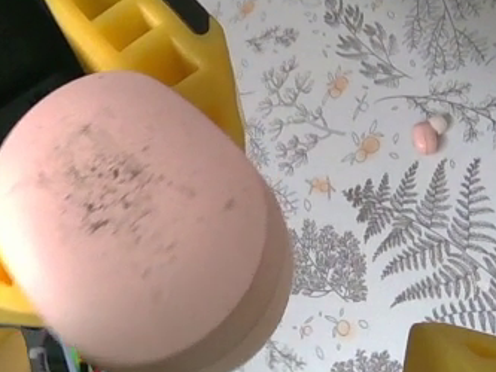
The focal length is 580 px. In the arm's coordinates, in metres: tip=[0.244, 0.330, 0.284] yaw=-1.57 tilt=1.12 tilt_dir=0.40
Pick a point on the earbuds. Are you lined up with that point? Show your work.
Earbuds: pixel (426, 134)
Going straight down, the gripper lands at: (217, 353)
Error right in the picture ≈ -0.029 m (as if seen from straight overhead; perspective puts the point's pixel right of the landing spot)
Error up in the picture ≈ 0.164 m
Picture right, in the arm's axes = (cos(yaw), sin(yaw)) = (cos(-1.57), sin(-1.57)) = (0.001, -1.000)
Picture up, in the arm's axes = (-sin(yaw), cos(yaw)) = (1.000, 0.001)
Move = error right × picture right + error up × picture up = -0.029 × (0.001, -1.000) + 0.164 × (1.000, 0.001) = (0.164, 0.029) m
Target = tip + move = (0.244, 0.330) + (0.164, 0.029) = (0.408, 0.359) m
Length of the move = √(0.164² + 0.029²) = 0.167 m
Lined up (within 0.02 m)? 0.167 ≥ 0.02, so no
